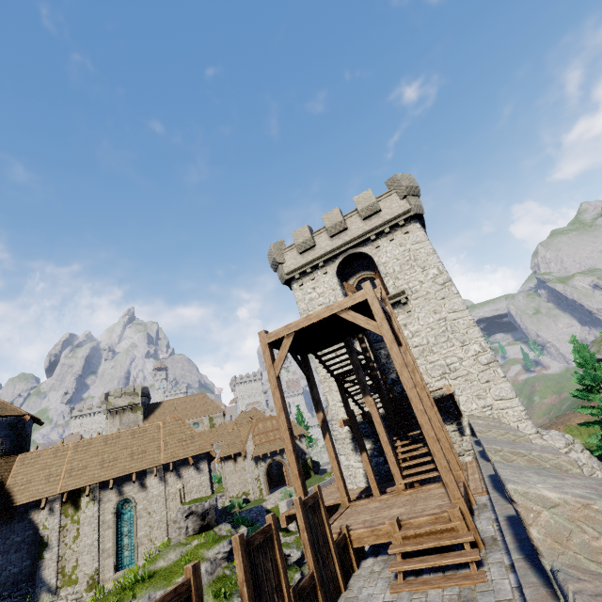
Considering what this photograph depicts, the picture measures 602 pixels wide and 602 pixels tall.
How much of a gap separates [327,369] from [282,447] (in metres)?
32.1

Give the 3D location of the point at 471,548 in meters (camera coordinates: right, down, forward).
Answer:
(3.43, 4.97, 6.04)

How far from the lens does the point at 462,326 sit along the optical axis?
16781 millimetres

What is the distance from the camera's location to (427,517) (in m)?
6.91

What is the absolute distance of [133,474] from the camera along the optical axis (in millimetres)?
20578

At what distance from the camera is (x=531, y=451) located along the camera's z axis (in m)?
5.33

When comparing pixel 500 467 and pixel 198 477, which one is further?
pixel 198 477

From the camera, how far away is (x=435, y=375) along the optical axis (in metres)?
16.7

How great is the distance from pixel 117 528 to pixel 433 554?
862 inches

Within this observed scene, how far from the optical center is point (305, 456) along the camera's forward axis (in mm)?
44469

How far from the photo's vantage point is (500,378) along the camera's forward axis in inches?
605

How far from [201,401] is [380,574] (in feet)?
212

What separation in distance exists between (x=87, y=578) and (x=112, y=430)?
45.4 meters

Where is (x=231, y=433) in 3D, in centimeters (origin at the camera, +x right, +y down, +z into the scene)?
(-1016, 1941, 4422)

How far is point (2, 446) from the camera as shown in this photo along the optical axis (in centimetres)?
2056

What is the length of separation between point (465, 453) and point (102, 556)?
2230cm

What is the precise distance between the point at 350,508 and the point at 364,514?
131 centimetres

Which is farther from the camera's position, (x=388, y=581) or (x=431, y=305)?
(x=431, y=305)

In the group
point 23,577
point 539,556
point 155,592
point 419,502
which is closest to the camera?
point 539,556

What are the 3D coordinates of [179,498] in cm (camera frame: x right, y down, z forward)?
(-850, 1376, 2102)

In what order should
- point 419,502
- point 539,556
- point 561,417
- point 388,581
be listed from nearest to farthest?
point 539,556
point 388,581
point 419,502
point 561,417

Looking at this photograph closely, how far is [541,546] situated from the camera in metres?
2.82
